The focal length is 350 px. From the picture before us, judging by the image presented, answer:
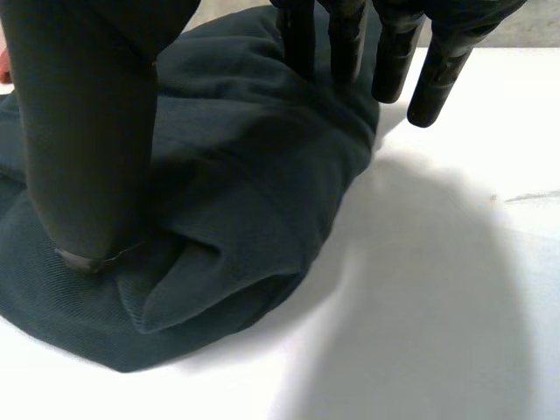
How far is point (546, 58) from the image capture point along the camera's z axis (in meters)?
0.485

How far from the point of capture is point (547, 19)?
498 millimetres

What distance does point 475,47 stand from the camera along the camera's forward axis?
1.796 ft
